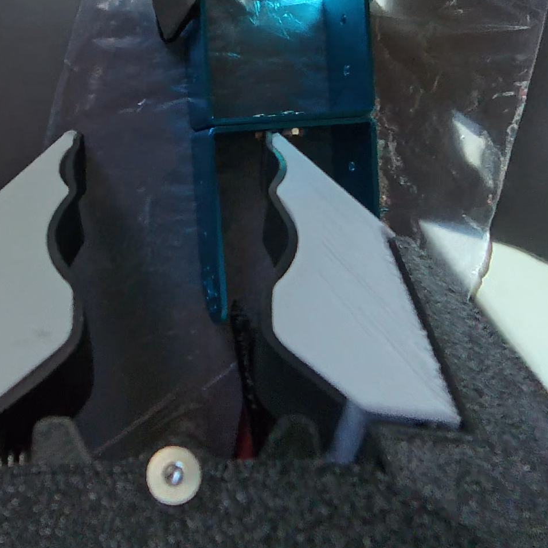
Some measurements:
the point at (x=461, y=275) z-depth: 21.0 cm
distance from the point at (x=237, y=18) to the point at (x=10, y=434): 14.3 cm
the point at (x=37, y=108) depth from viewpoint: 13.1 cm
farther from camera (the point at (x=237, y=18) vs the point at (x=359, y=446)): the point at (x=237, y=18)
